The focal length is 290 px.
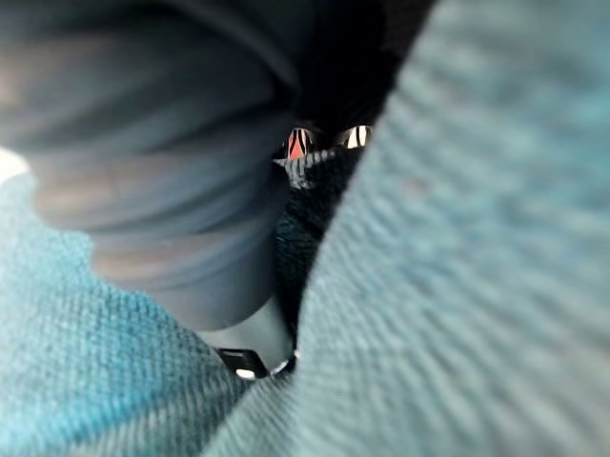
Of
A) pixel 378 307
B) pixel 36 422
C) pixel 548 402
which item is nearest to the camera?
pixel 548 402

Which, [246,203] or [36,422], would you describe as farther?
[36,422]

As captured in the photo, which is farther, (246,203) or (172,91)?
(246,203)

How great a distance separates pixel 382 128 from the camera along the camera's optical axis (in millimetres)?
66

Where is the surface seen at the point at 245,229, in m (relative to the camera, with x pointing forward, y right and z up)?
(0.065, -0.012, 0.002)

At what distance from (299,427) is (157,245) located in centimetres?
5.7

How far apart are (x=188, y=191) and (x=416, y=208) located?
0.04 metres

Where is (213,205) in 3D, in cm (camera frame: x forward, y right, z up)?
(6.0, -1.8, 0.7)

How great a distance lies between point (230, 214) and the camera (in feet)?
0.21

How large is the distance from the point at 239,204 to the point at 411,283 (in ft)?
0.13

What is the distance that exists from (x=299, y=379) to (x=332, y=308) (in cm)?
2.6

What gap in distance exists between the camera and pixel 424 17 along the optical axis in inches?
3.33

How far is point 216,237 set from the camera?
6.4 cm

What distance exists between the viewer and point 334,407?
0.07 metres

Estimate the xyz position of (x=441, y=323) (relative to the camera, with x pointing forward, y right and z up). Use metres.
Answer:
(0.048, 0.024, -0.014)

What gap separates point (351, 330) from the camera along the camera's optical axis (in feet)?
0.20

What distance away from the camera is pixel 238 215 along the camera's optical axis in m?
0.07

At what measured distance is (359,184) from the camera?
6.9cm

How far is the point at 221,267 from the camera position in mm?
67

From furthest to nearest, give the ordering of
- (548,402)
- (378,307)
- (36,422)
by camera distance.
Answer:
(36,422) > (378,307) > (548,402)

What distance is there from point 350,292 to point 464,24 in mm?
58

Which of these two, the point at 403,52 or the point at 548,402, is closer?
the point at 548,402
